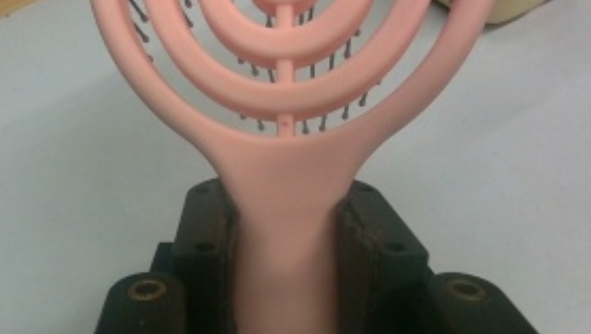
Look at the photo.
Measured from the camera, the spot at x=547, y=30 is 27.3cm away.
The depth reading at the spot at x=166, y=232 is 20.4cm.
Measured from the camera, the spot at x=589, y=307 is 19.1cm away.
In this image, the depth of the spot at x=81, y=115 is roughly 23.9cm.
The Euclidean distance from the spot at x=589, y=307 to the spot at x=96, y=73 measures 26.1cm.
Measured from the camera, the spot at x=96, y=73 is 25.6cm away.
